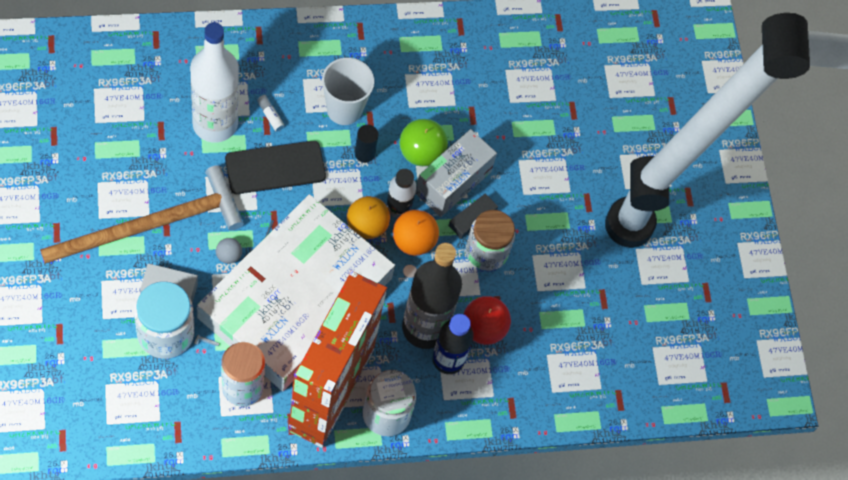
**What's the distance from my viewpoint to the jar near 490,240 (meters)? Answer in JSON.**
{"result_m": 2.85}

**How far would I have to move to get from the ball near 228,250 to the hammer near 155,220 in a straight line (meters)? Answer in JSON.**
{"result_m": 0.13}

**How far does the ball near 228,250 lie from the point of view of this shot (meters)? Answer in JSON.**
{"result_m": 2.86}

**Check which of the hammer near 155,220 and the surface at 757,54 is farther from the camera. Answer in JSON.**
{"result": "hammer near 155,220"}

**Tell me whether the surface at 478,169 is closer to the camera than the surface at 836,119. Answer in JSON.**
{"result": true}

